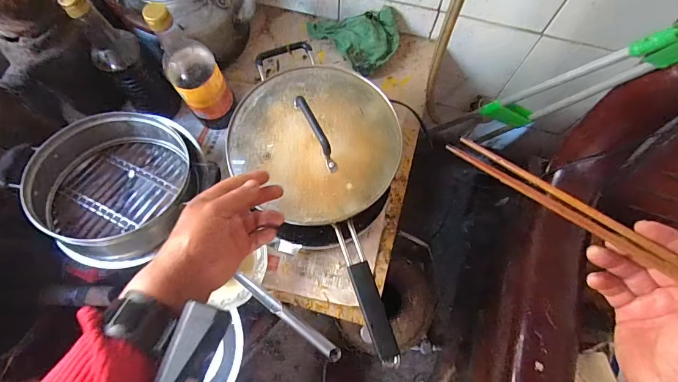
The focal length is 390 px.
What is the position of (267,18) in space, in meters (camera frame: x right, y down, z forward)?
(-0.166, -0.401, 0.882)

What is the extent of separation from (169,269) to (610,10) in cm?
81.0

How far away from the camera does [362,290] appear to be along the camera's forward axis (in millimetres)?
516

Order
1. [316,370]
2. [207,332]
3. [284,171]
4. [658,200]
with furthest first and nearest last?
[316,370], [658,200], [284,171], [207,332]

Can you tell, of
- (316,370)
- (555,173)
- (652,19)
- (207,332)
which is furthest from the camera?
(316,370)

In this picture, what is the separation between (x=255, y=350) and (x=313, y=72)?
85.9 cm

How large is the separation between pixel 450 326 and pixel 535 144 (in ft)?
1.803

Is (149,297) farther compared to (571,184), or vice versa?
(571,184)

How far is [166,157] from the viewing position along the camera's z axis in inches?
28.42

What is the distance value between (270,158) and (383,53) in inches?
14.70

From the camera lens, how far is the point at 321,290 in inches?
26.36

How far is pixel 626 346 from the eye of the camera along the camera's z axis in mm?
311

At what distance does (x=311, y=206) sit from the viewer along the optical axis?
1.805 ft

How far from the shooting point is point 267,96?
60.4 cm

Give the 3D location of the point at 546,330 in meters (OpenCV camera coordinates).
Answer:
(0.350, 0.236, 0.670)

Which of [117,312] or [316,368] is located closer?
[117,312]

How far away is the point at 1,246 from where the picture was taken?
878 millimetres

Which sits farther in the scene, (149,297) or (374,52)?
(374,52)

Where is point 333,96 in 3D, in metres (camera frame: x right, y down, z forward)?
(-0.010, -0.148, 0.603)

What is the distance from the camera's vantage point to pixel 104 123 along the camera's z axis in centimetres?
66.8

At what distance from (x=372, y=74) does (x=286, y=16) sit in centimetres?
27.7

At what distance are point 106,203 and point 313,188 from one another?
369 mm

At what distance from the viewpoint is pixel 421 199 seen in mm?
1309
